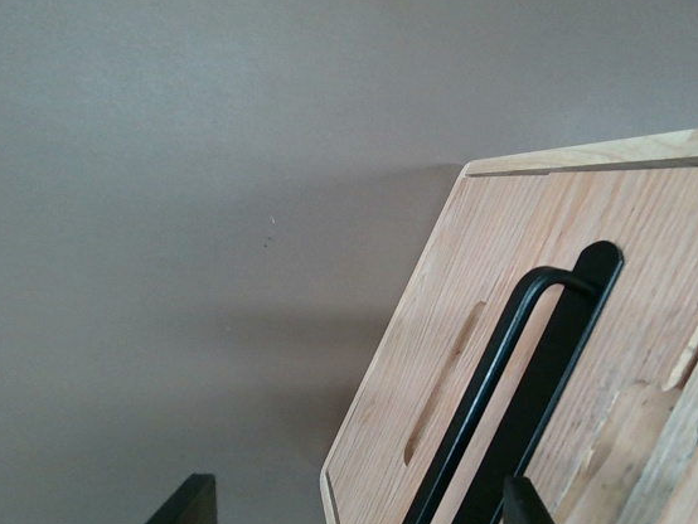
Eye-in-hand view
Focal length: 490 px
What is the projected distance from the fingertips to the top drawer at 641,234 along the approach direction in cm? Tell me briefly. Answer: About 6.2 centimeters, forward only.
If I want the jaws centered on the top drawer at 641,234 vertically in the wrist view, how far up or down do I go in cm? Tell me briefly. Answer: About 7.3 centimeters up.
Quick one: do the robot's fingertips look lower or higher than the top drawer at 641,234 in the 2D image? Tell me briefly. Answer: The robot's fingertips are lower in the 2D image.
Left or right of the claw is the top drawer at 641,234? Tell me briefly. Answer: right
